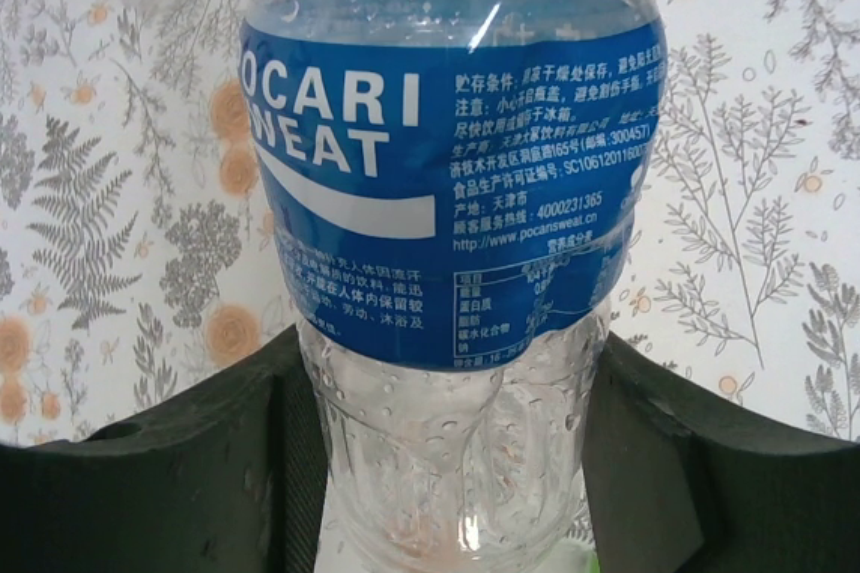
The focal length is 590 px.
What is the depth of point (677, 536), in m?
0.072
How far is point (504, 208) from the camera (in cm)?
7.2
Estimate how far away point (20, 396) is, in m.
0.427
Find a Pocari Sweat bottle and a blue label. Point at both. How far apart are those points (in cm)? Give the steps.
Pocari Sweat bottle: pixel (451, 62), depth ≈ 6.3 cm
Blue label: pixel (451, 187), depth ≈ 6.9 cm
Gap across the image ≈ 1.3 cm
Depth gap = 6.9 - 6.3 = 0.6 cm
Distance = √(gap across the image² + depth gap²) = √(1.3² + 0.6²) = 1.4 cm
